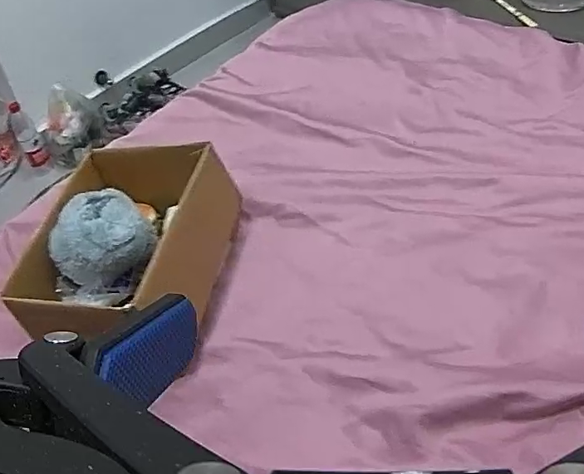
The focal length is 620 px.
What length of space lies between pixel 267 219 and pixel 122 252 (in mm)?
158

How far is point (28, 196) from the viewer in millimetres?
1570

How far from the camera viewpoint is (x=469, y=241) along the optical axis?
1.757ft

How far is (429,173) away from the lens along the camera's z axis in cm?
61.6

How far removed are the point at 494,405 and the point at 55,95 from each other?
1.424m

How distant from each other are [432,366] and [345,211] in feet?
0.672

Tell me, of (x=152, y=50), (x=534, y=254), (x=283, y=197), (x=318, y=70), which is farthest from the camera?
(x=152, y=50)

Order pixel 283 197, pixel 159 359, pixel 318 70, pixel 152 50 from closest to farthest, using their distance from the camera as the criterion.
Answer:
1. pixel 159 359
2. pixel 283 197
3. pixel 318 70
4. pixel 152 50

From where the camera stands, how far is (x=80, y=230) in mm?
533

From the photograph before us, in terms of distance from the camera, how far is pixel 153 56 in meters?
1.826

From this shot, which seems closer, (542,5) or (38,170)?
(542,5)

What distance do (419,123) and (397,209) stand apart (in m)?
0.143

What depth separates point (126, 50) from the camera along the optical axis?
1.748 meters

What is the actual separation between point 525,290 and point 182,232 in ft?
0.950

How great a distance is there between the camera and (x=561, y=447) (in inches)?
15.06

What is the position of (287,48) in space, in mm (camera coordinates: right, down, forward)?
(-11, -271, 870)

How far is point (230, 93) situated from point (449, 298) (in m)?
0.453

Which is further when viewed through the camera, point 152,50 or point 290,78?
point 152,50

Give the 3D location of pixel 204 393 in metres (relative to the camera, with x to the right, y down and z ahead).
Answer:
(-0.074, 0.129, 0.496)

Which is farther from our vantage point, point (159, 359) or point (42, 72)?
point (42, 72)

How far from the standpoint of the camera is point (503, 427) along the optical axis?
0.404 metres

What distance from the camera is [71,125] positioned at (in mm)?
1564

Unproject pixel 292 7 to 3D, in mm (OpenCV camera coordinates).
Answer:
(-13, -757, 1962)
